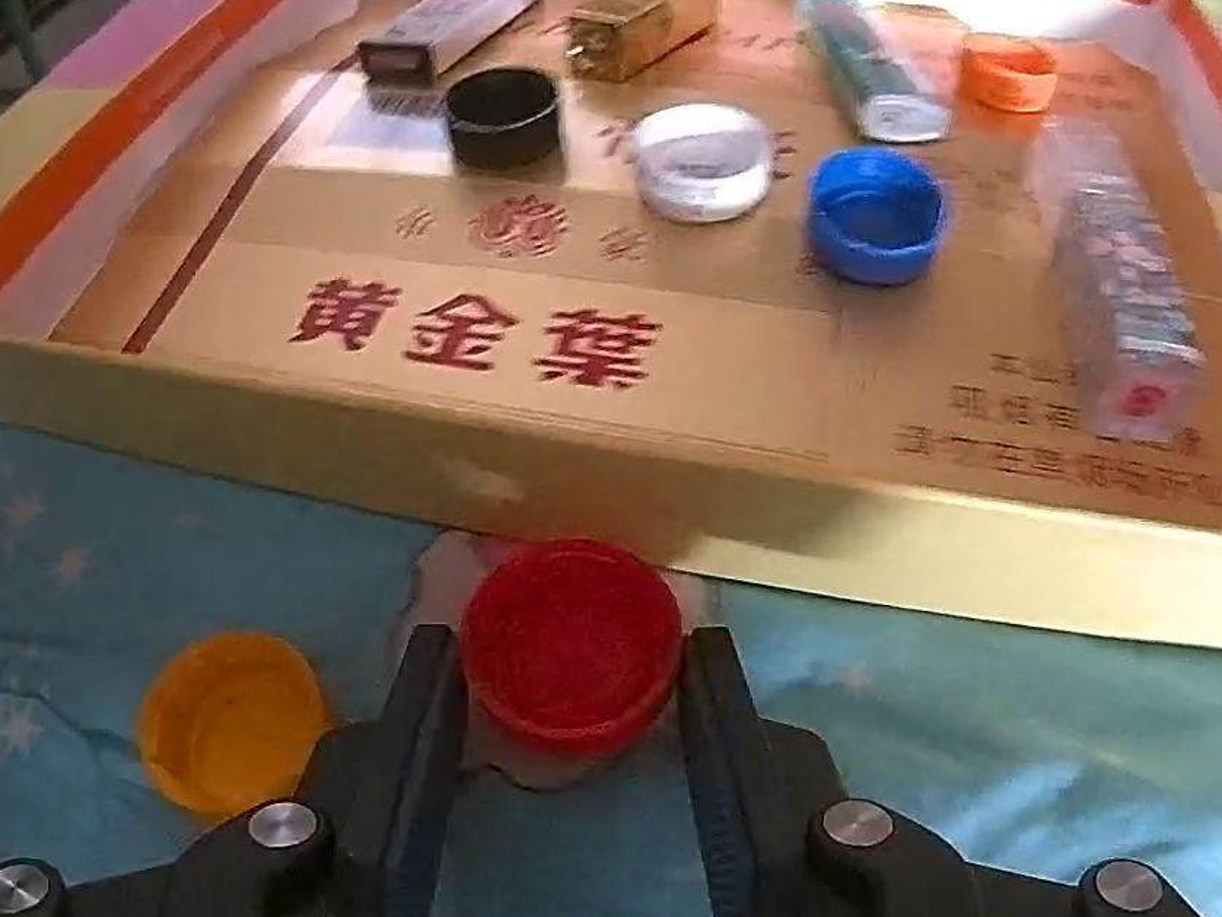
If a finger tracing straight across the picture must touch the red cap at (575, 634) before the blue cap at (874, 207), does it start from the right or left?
left

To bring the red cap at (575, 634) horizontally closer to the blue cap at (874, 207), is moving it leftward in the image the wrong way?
yes

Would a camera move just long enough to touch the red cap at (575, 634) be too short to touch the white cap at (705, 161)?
yes

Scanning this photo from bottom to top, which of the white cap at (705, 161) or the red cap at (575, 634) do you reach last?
the white cap

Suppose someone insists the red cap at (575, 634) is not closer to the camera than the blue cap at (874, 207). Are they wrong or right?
wrong

